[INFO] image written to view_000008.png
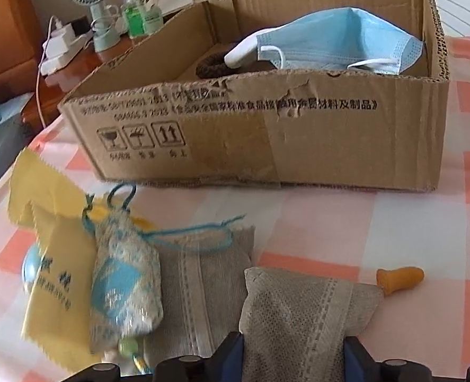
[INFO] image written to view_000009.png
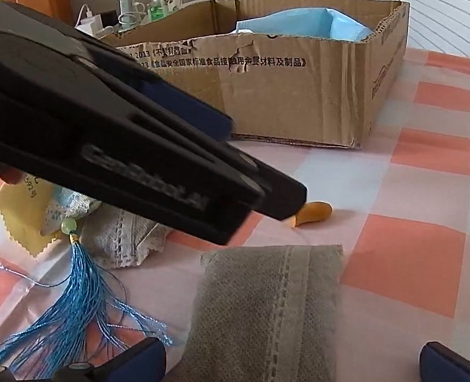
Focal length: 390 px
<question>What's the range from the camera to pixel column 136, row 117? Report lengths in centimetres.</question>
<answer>About 9.6 centimetres.</answer>
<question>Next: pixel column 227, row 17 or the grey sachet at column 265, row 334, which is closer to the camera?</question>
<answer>the grey sachet at column 265, row 334</answer>
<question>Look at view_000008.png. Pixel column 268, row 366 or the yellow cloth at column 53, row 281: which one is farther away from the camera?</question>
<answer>The yellow cloth at column 53, row 281 lies farther out.</answer>
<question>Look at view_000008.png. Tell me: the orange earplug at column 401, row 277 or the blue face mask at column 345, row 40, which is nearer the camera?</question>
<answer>The orange earplug is nearer.</answer>
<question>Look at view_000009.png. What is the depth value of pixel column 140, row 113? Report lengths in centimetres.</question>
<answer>9.8 centimetres from the camera.</answer>
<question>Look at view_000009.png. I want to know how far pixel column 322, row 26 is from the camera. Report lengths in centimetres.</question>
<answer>35.6 centimetres or so.</answer>
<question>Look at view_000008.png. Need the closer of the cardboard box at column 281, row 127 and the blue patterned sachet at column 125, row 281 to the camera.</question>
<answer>Going with the blue patterned sachet.</answer>
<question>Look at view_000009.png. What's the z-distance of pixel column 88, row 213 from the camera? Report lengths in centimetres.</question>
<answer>It's 21.4 centimetres away.</answer>
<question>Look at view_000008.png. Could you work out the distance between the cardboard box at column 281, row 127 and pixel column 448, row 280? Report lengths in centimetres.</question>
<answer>Around 12.2 centimetres.</answer>
